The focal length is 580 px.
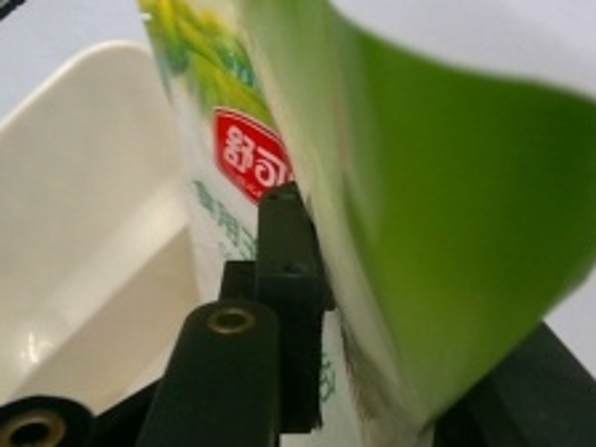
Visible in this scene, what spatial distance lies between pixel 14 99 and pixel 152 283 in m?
0.187

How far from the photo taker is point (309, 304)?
80 millimetres

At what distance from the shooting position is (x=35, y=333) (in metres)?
0.264

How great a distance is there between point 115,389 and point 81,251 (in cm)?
6.4

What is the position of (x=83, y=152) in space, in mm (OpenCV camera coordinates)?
(-87, -29, 233)

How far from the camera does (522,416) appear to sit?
0.190 ft

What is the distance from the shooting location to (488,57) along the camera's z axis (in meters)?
0.286

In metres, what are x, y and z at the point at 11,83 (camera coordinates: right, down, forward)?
(-0.169, -0.083, 0.338)

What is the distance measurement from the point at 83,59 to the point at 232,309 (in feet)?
0.552

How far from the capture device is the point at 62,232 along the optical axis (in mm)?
250

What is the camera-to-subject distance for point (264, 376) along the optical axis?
62 millimetres

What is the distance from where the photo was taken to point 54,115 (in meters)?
0.215

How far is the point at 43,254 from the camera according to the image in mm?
249

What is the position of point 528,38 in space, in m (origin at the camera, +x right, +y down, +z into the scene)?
(0.114, -0.092, 0.285)

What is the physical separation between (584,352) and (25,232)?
0.230 m

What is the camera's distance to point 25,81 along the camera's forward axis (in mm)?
337

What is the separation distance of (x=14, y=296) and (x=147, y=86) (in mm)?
110

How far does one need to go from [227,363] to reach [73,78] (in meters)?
0.178
